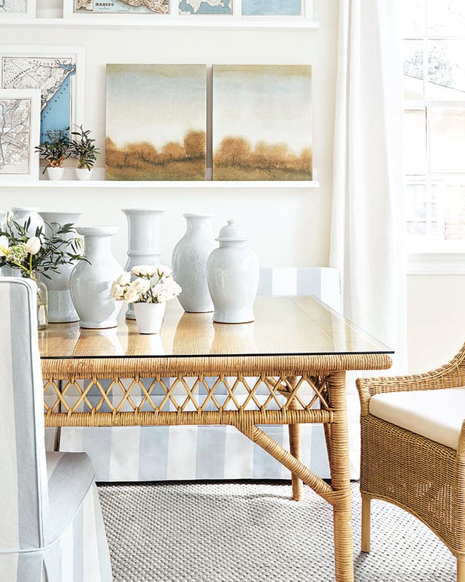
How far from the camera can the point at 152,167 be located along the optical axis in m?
3.53

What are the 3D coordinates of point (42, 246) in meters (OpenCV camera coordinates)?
(-0.51, -0.12, 1.99)

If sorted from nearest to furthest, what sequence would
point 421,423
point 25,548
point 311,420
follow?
point 25,548 → point 311,420 → point 421,423

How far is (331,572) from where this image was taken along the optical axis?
2.16 m

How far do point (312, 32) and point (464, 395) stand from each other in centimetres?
209

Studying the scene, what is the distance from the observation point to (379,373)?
11.0 feet

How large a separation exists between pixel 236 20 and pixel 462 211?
59.0 inches

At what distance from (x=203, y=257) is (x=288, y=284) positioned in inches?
39.1

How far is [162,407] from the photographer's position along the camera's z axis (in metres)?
1.71

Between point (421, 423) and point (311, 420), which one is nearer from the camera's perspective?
point (311, 420)

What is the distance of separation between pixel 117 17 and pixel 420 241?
1862 mm

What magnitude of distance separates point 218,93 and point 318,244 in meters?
0.87

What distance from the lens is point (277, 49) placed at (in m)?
3.58

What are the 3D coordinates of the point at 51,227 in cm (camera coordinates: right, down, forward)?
(-50, -17, 205)

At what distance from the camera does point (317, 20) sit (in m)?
3.58

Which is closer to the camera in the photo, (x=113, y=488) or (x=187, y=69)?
(x=113, y=488)

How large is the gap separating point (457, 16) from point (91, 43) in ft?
6.12

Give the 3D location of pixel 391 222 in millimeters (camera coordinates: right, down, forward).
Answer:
(753, -324, 3508)

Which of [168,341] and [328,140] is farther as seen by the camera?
[328,140]

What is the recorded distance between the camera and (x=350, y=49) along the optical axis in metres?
3.52

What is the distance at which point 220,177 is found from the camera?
11.6ft

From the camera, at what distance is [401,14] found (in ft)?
12.5

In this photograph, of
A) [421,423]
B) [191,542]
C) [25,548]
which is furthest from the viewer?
[191,542]
